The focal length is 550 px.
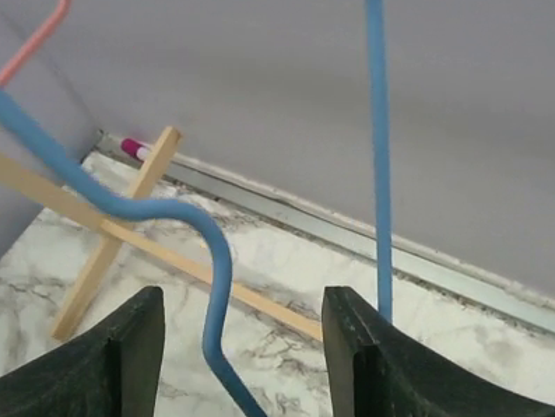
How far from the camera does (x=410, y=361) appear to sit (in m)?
0.091

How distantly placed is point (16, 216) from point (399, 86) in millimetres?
598

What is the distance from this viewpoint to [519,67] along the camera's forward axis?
0.311 m

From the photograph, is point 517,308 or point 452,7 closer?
point 452,7

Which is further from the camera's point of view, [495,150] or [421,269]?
[421,269]

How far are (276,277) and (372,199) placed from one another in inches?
5.08

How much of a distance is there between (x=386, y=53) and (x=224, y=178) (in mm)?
352

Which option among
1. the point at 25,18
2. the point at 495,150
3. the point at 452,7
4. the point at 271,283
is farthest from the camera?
the point at 25,18

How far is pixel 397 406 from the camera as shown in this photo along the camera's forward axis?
75 millimetres

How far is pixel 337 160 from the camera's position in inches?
20.27

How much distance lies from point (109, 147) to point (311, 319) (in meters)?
0.437

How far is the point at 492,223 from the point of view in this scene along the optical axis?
1.483ft

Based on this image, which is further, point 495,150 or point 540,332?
point 540,332

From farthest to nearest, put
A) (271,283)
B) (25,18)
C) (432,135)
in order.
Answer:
(25,18) → (271,283) → (432,135)

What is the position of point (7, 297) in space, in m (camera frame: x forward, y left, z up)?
(0.679, 0.338, -0.111)

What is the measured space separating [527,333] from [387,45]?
0.906 ft

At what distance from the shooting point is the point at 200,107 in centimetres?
58.7

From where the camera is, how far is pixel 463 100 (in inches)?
14.11

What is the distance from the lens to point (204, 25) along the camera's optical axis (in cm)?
45.9

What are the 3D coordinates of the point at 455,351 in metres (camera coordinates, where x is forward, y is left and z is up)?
(0.474, -0.154, -0.124)

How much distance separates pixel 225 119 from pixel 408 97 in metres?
0.240

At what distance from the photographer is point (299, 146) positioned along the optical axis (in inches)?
20.99

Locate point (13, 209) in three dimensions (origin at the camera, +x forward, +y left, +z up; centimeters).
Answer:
(75.8, 36.8, -0.1)
